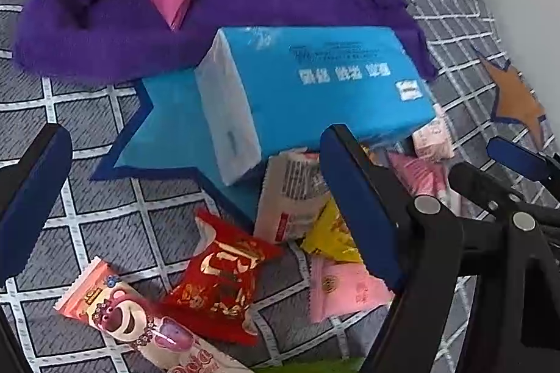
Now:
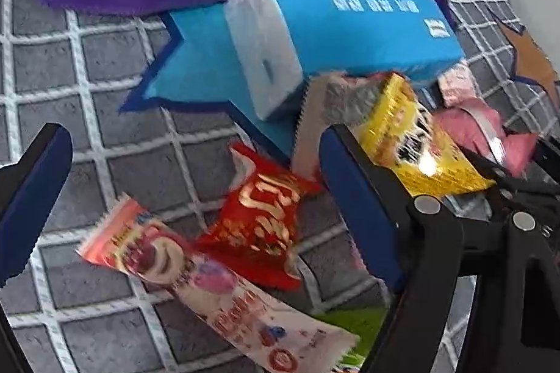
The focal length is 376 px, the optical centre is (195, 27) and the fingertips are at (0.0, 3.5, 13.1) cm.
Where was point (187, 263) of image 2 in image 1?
[150, 324]
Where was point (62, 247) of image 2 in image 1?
[41, 302]
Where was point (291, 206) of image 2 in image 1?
[249, 273]
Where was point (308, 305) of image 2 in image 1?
[265, 356]
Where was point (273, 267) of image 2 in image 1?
[231, 326]
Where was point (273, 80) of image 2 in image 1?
[237, 152]
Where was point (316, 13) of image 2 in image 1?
[281, 88]
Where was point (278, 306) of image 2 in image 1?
[230, 363]
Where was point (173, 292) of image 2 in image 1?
[137, 349]
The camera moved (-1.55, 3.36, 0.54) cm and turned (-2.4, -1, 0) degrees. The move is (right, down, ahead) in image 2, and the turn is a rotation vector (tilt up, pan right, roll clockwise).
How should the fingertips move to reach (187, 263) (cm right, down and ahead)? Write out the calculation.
Same point in image 1: (150, 324)
Lens distortion: too large to triangulate
Depth ≈ 13.2 cm
Right of the camera ≈ -0.3 cm
Down from the camera ≈ 9.7 cm
From the fingertips = (right, down, depth) − fingertips = (-0.3, 9.7, 13.2) − (0.0, 3.5, 13.1) = (-0.3, 6.2, 0.1) cm
Between the fingers? no
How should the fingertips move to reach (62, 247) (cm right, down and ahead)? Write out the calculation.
Same point in image 1: (41, 302)
Lens distortion: too large to triangulate
Depth ≈ 14.2 cm
Right of the camera ≈ -6.1 cm
Down from the camera ≈ 10.0 cm
From the fingertips = (right, down, depth) − fingertips = (-6.1, 10.0, 14.2) − (0.0, 3.5, 13.1) = (-6.1, 6.5, 1.1) cm
Between the fingers? no
